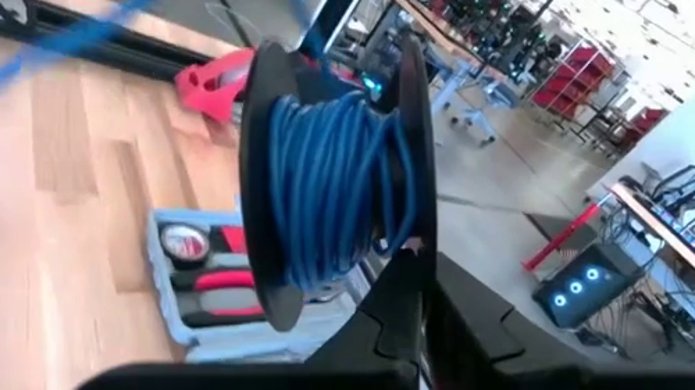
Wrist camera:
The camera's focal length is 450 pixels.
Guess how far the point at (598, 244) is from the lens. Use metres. about 2.44 m
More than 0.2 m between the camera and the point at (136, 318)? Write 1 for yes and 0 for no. 1
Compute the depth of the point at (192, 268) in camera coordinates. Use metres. about 0.37 m
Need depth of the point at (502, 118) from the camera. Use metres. about 5.44 m
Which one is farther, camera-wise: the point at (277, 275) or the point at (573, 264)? the point at (573, 264)
